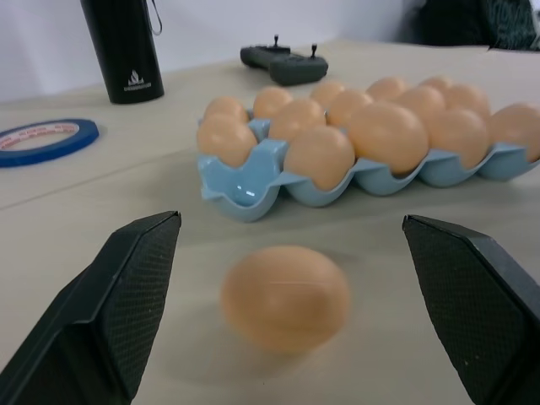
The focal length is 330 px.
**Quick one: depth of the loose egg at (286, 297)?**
11.9 centimeters from the camera.

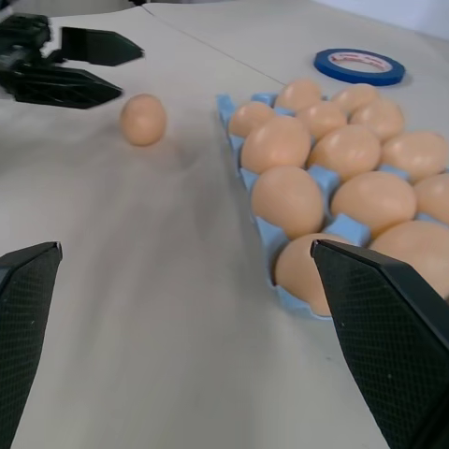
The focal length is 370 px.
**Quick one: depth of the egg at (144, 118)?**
30.5 centimeters from the camera.

